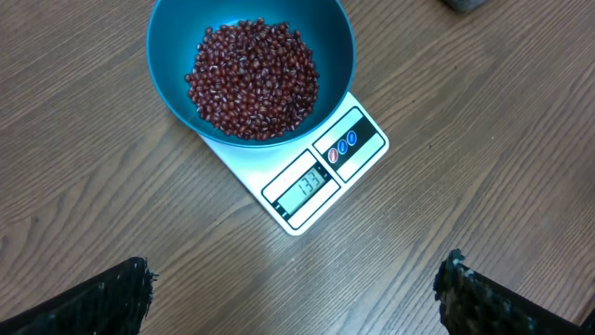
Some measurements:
**Question:** Right or left: which way to slide the gripper toward the scale at 320,177?
**Answer:** right

**Question:** How far does the bowl at 177,37 sit to either side of the jaws?
**Answer:** left by 10.8 cm

**Question:** The bowl at 177,37 — how far ahead of the fingertips along the approach axis?
**Answer:** ~21.9 cm

**Question:** Still short of the scale at 320,177 after the jaws advance 9.5 cm straight ahead?
**Answer:** yes

